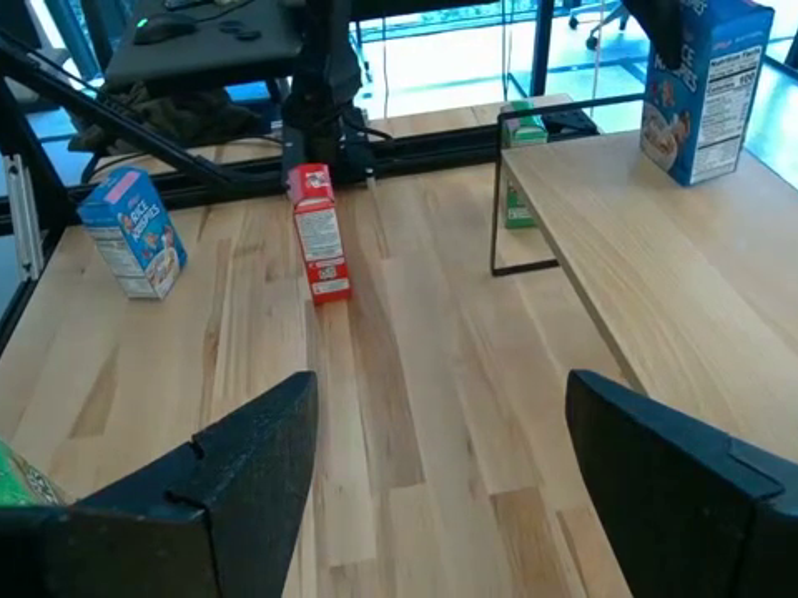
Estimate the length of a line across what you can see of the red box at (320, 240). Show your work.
Physical size ≈ 13.9 cm
Edges: (304, 164), (333, 299)
Size in the image = √((333 − 304)² + (299 − 164)²) = 138 px
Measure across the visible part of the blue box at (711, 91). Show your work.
Physical size ≈ 8.1 cm
Edges: (647, 76), (752, 101)
Size in the image = √((752 − 647)² + (101 − 76)²) = 108 px
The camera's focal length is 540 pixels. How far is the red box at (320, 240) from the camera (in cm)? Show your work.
Distance = focal length × physical size ÷ size in the image = 540 × 13.9 ÷ 138 = 54.4 cm
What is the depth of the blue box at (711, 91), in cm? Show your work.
Distance = focal length × physical size ÷ size in the image = 540 × 8.1 ÷ 108 = 40.5 cm
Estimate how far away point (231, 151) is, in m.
0.824
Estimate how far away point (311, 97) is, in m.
0.632
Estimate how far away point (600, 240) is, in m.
0.384
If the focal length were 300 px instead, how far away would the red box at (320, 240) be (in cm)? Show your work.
Distance = focal length × physical size ÷ size in the image = 300 × 13.9 ÷ 138 = 30.2 cm
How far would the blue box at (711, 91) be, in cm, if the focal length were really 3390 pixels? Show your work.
Distance = focal length × physical size ÷ size in the image = 3390 × 8.1 ÷ 108 = 254.2 cm
